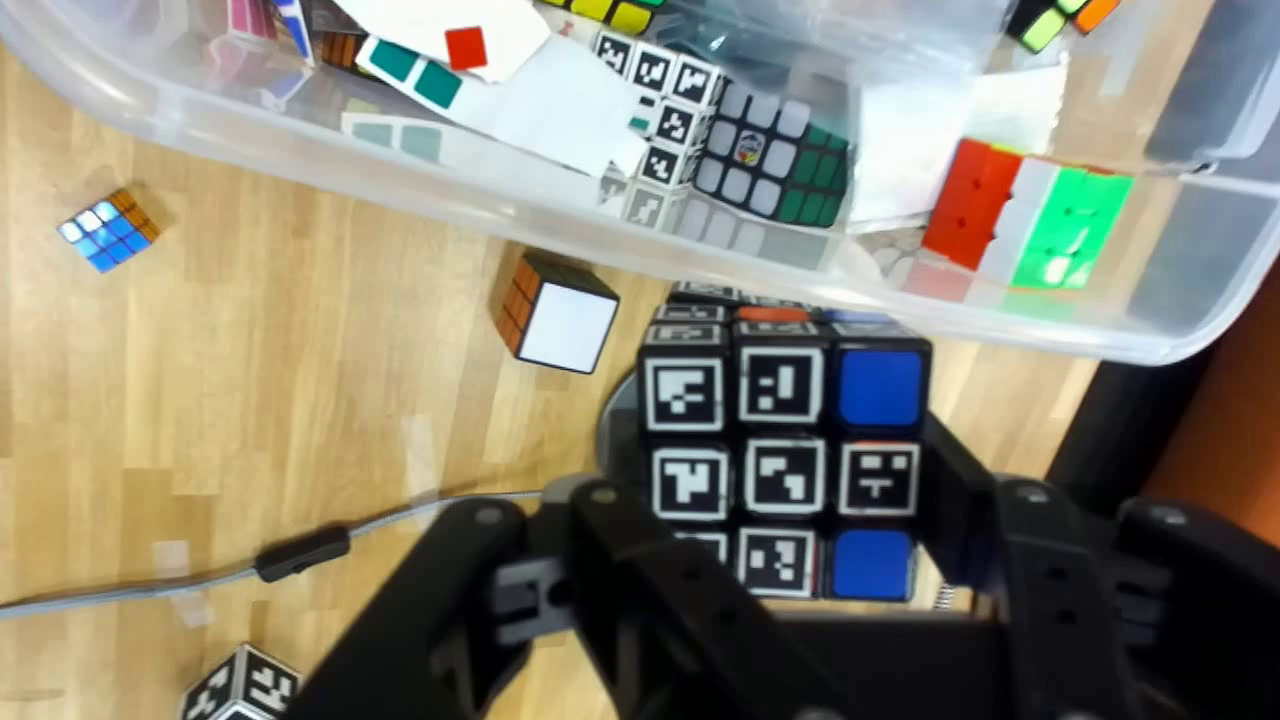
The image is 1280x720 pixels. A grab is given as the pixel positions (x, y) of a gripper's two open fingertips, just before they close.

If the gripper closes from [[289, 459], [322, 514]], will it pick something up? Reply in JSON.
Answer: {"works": false, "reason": "misses"}

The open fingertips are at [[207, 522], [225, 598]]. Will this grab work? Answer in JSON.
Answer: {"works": false, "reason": "misses"}

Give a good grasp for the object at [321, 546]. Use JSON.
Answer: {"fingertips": [[297, 510], [306, 585]]}

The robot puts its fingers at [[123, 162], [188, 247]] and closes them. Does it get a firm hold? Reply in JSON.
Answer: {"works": false, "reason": "slips"}

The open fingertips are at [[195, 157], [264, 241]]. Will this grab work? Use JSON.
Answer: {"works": false, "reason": "misses"}

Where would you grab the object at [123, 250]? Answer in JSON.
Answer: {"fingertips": [[69, 255], [160, 200]]}

